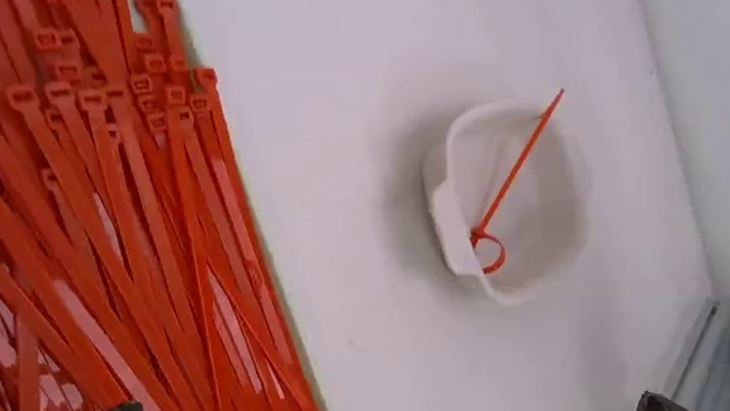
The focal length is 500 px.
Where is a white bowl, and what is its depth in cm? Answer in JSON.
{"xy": [539, 221], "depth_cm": 46.1}
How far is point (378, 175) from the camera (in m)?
0.330
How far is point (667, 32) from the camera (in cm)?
84.2
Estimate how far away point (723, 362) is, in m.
0.750
